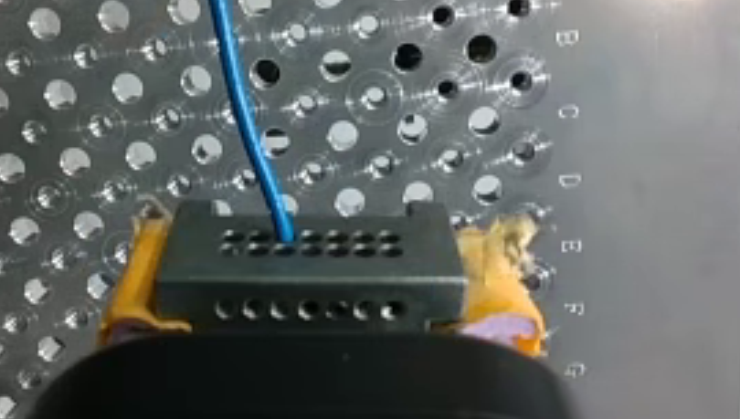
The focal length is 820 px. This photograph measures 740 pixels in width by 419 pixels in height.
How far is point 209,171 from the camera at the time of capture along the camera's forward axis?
0.239 meters

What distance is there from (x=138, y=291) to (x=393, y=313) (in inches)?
1.46

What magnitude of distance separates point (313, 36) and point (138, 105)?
0.055m

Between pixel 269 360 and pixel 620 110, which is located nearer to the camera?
pixel 269 360

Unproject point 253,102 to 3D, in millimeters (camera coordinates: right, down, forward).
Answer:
(-33, -31, 232)

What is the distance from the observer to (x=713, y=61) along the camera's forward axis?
22.9 cm

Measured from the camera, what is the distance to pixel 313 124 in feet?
0.771

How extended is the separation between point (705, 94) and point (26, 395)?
22.6 centimetres

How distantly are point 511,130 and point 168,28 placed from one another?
10.1cm

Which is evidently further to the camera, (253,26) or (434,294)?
(253,26)

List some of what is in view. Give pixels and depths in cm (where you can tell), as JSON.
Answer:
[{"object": "blue cable", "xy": [228, 39]}, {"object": "black connector", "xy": [305, 261], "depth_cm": 11.6}]

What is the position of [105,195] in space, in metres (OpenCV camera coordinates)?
(-0.080, -0.004, 0.242)

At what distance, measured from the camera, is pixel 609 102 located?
23.3 cm

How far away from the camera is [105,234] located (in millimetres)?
246

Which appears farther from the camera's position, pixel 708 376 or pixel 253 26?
pixel 708 376

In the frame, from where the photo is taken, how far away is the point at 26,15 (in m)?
0.225

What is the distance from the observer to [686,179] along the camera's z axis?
24.0 centimetres

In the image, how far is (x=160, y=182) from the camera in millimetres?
240
